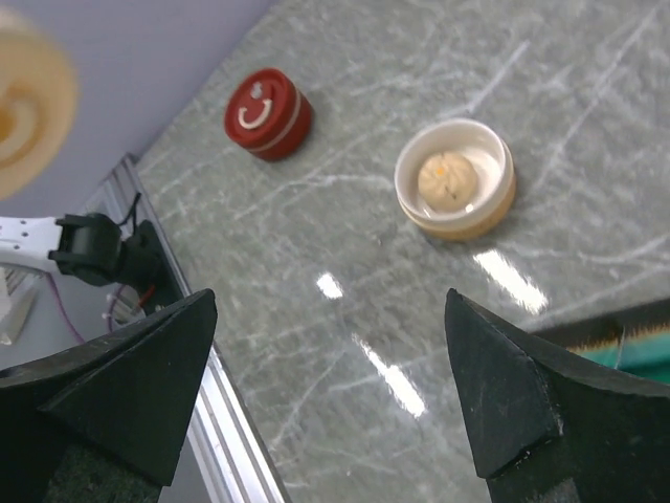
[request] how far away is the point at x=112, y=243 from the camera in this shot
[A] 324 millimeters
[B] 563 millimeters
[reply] B
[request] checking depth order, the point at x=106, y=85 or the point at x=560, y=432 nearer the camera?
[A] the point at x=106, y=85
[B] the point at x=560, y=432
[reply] B
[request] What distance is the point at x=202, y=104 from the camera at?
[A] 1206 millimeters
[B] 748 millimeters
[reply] B
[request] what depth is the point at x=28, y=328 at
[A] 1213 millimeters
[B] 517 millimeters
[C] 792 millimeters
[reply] C
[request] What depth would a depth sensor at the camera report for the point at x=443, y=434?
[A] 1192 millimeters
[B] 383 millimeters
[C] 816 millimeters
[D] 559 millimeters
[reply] B
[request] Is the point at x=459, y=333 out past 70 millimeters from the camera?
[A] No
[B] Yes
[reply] B
